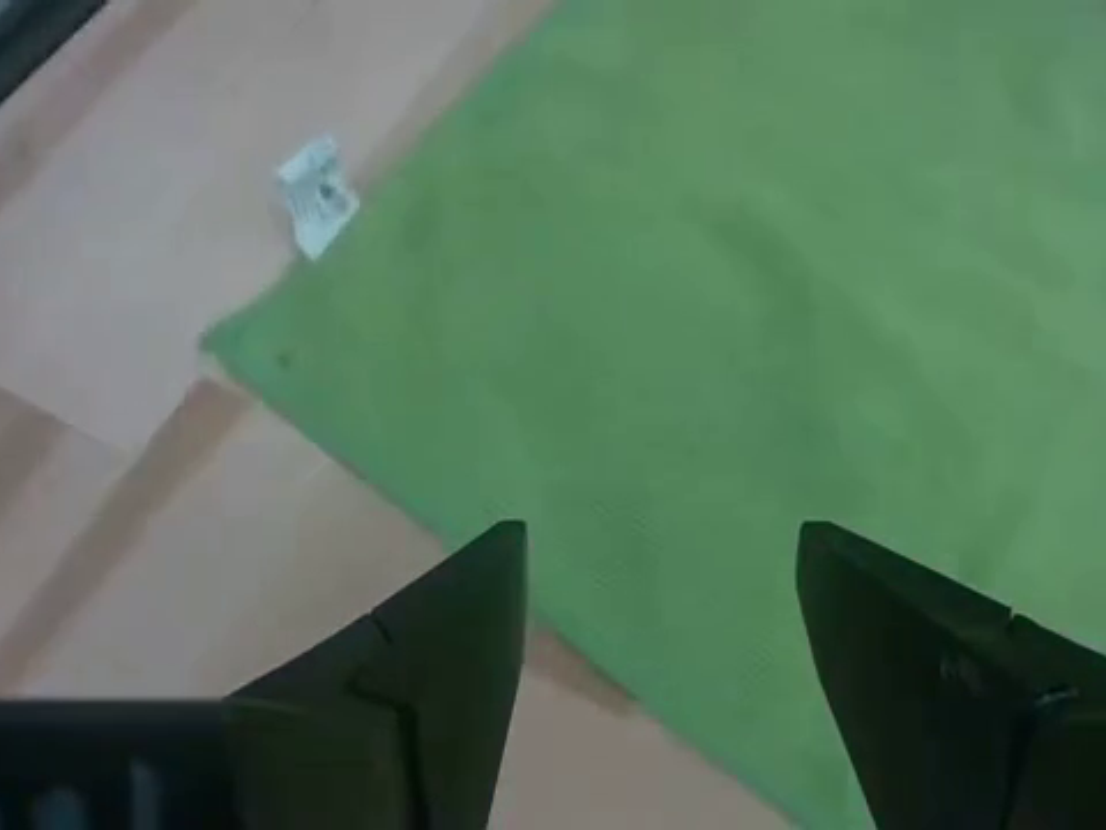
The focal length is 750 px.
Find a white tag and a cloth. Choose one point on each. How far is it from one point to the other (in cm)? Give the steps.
White tag: pixel (316, 190), depth ≈ 21.5 cm
Cloth: pixel (821, 300), depth ≈ 21.9 cm
Gap in the image plane ≈ 15.0 cm
Depth gap = 21.9 − 21.5 = 0.4 cm
Straight-line distance = √(gap in the image plane² + depth gap²) = √(15.0² + 0.4²) = 15.0 cm
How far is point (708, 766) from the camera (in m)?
0.173
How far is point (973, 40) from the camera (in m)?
0.262
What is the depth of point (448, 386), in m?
0.198
